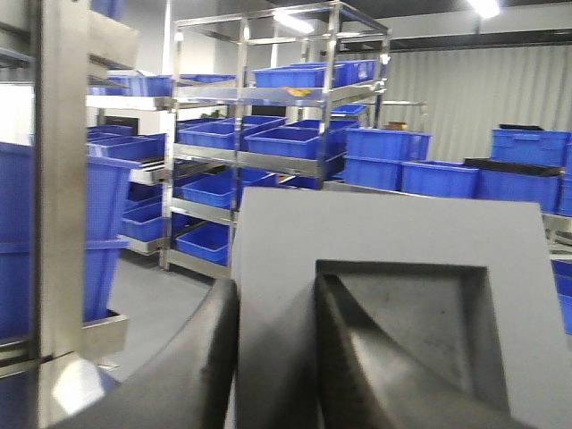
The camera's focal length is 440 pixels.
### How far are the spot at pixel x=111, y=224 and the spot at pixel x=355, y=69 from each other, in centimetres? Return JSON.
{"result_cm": 220.1}

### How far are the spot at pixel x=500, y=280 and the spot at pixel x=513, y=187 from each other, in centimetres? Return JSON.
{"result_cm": 216.4}

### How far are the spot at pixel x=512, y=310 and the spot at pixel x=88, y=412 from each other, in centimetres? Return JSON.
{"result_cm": 11.1}

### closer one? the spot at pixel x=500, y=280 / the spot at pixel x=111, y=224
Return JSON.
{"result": "spot at pixel x=500, y=280"}

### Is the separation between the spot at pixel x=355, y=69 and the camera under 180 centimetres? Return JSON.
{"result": false}

